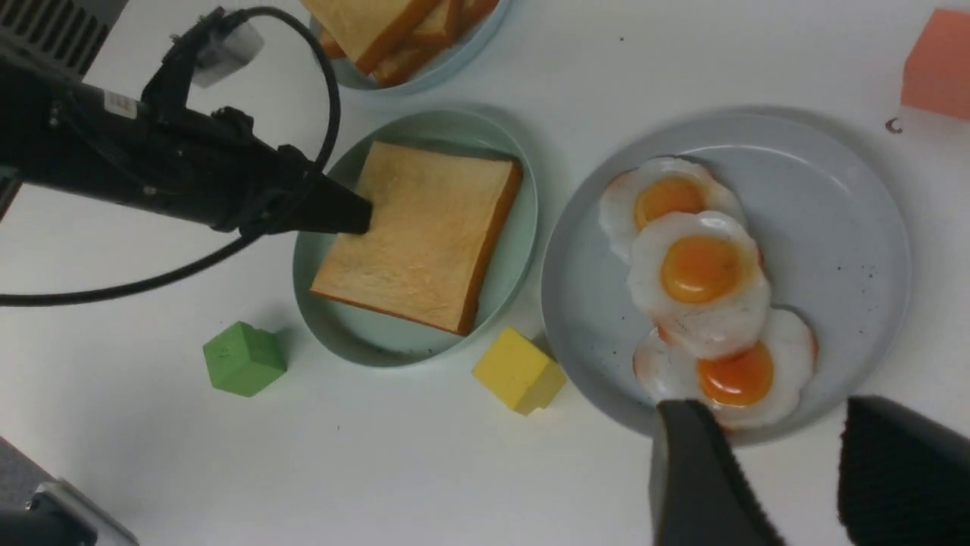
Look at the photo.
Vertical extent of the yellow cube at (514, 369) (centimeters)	4
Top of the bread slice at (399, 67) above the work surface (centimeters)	2
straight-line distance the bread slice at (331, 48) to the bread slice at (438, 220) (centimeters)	19
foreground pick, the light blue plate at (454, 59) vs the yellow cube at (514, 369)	yellow cube
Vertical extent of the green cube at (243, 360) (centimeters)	4
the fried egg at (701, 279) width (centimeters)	7
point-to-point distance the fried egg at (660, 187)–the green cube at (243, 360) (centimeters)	29
